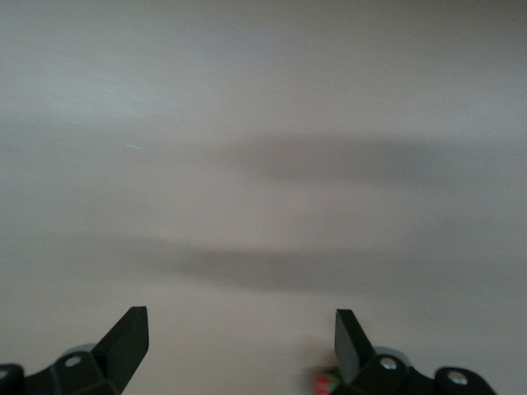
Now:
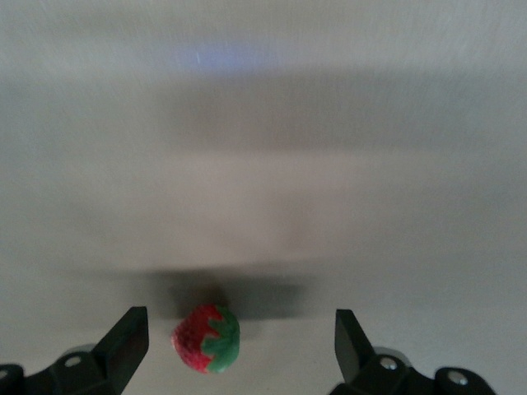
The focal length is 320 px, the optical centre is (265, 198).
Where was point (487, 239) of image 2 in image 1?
out of view
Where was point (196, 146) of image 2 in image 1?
[376, 294]
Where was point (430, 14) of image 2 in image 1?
[507, 240]
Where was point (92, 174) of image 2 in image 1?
[317, 304]
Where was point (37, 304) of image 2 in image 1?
[261, 373]
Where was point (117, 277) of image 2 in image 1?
[312, 361]
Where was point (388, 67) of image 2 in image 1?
[483, 262]
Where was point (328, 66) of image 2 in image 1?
[452, 260]
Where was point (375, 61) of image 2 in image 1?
[477, 259]
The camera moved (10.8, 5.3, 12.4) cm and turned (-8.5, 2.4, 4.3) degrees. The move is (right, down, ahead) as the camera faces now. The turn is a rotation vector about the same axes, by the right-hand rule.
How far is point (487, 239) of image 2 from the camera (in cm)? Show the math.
Same point in image 1: out of view, so can't triangulate
Estimated depth ≈ 16.0 cm
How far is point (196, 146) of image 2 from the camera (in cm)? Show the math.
Same point in image 1: (376, 294)
Lens distortion: small
Corrected for the turn = (376, 294) rotated by (8.5, -2.4, -4.3) degrees = (363, 236)
Disparity in x = 363 - 196 = 167 px
Pixels from centre = 363 - 265 = 98 px
Depth = (focal length × move right - pixels from centre × move ahead) / disparity = (320 × 10.8 - 98 × 12.4) / 167 = (3456 - 1215.2) / 167 = 2240.8 / 167 = 13.4 cm
